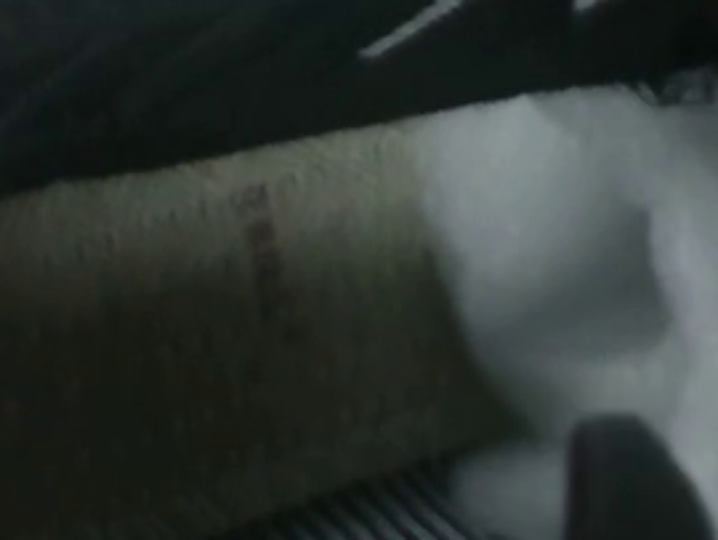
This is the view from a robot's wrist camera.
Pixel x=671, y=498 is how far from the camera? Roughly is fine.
I'd say 10 cm.
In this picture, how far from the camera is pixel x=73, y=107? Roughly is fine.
It's roughly 16 cm from the lens.
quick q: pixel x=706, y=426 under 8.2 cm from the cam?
no
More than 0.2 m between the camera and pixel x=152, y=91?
no
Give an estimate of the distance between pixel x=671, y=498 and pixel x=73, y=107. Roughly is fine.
Best guess: 8 cm.
